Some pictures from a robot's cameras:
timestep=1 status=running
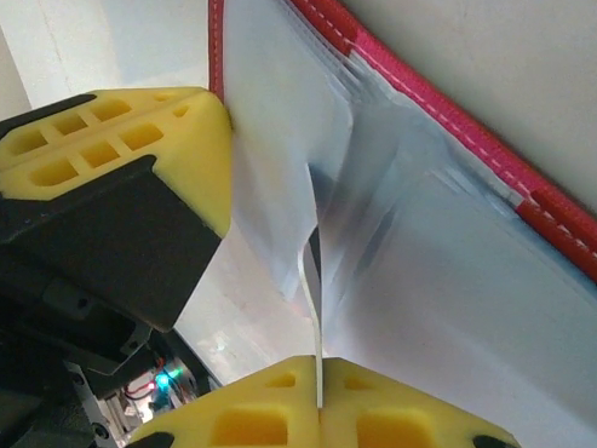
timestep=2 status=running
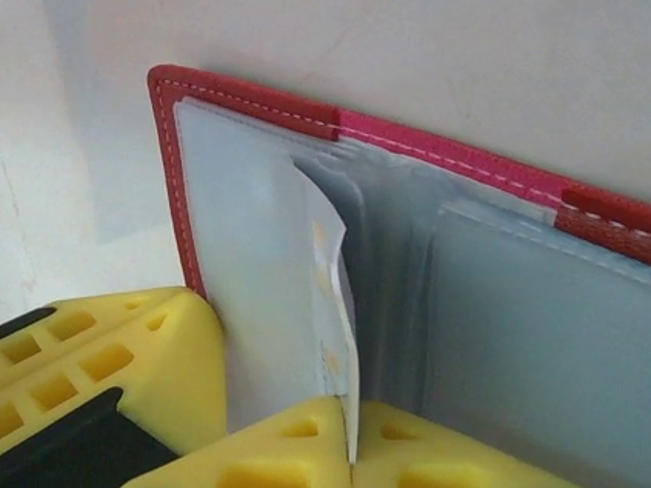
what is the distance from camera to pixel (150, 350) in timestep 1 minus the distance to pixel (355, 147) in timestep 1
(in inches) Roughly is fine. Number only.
12
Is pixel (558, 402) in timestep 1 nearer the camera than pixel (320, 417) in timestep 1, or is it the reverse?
pixel (320, 417) in timestep 1
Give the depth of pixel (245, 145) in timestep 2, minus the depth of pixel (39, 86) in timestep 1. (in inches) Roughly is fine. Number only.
-12
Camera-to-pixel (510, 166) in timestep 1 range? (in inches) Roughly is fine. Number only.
3
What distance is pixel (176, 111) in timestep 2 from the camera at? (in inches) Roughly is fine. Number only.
5
